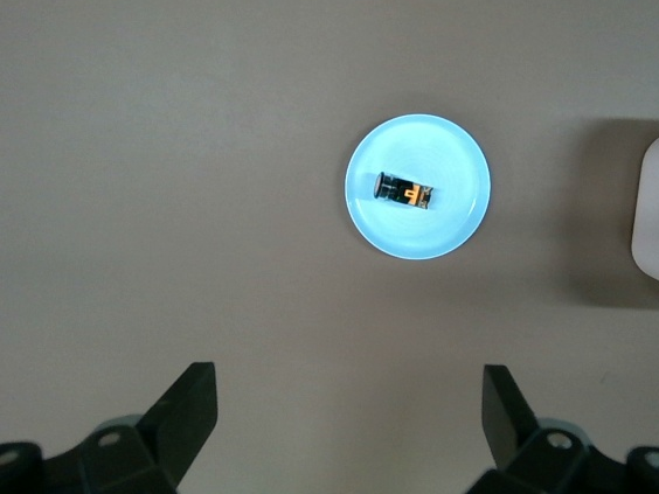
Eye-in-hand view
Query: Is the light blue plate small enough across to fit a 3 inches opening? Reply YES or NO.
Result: NO
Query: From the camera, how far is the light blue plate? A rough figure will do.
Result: 23 inches
